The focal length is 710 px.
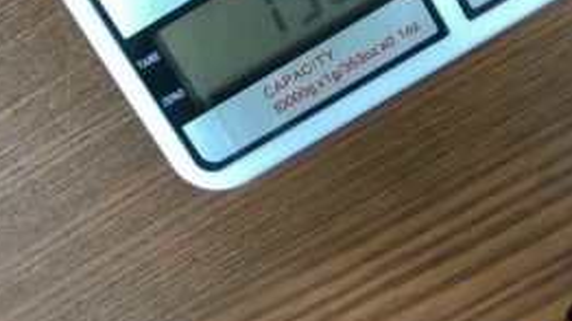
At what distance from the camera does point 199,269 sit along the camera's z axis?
195 mm

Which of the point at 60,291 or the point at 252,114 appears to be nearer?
the point at 252,114

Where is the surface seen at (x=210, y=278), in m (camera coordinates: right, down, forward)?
(-0.020, 0.031, 0.195)

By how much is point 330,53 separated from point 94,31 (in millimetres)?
55

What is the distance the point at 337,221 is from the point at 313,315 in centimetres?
2.7

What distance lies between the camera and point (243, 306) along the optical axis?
0.197m

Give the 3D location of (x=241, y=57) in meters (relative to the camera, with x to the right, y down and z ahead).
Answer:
(-0.011, -0.024, 0.165)

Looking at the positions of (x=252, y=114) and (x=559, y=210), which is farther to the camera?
(x=559, y=210)

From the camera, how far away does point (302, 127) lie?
0.171 meters

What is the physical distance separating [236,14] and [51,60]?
5.4cm

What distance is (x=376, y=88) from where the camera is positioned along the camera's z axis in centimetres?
17.0

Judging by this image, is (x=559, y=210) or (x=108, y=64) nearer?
(x=108, y=64)

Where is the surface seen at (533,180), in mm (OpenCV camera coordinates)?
(66, 5, 193)

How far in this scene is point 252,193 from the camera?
191mm

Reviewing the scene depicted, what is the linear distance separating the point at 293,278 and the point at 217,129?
0.166ft

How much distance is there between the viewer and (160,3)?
0.522 ft

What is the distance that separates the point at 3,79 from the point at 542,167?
0.145 m

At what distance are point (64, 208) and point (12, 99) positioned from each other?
3.2 centimetres

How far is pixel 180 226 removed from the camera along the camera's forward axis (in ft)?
0.630

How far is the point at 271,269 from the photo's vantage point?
0.642 feet

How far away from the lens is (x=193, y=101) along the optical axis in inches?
6.56
